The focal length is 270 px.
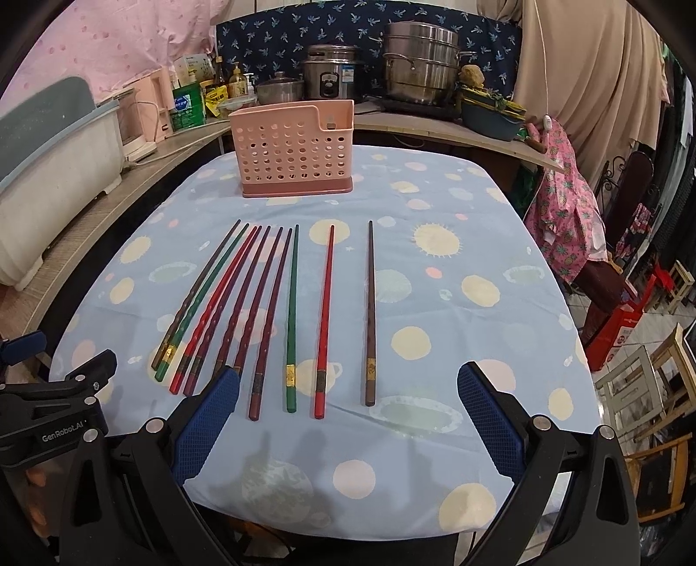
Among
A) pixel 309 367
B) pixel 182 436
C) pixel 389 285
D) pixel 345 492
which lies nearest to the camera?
pixel 182 436

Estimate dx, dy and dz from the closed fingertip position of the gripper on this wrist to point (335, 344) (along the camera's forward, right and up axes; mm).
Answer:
(104, -14, -9)

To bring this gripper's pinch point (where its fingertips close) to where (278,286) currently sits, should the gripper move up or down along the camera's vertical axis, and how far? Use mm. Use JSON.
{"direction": "up", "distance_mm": 43}

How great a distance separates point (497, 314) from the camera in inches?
9.95

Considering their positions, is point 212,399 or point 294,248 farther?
point 294,248

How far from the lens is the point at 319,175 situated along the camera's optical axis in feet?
1.28

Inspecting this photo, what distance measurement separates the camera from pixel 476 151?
0.73m

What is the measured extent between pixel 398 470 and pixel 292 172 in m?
0.40

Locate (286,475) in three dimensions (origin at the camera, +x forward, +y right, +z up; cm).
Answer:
(15.7, -4.5, -13.1)

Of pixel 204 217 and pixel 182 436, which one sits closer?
pixel 182 436

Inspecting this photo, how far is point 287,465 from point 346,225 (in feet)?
0.94

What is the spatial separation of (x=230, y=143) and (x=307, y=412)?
864mm

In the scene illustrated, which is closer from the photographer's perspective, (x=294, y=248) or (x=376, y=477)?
(x=376, y=477)

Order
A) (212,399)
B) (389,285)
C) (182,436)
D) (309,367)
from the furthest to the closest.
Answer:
(389,285) > (309,367) > (212,399) > (182,436)

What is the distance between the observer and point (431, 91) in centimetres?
70.0

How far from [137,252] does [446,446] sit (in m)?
0.47

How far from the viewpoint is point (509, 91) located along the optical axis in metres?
0.78

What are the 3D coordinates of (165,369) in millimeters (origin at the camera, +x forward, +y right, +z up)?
(206, -176, -74)

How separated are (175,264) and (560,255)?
45.35 inches

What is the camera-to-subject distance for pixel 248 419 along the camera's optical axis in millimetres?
185

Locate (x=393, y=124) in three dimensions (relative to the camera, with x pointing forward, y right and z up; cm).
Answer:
(65.3, 12.2, 47.8)

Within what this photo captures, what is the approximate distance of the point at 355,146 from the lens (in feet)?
1.90

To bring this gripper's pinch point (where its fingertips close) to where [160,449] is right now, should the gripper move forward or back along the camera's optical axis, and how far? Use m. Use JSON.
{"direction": "back", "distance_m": 0.075}

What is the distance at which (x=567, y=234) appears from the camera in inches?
29.54

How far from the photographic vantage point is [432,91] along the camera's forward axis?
2.293 feet

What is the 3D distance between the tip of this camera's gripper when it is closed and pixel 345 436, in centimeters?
8.6

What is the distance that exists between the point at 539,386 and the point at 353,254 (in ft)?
0.81
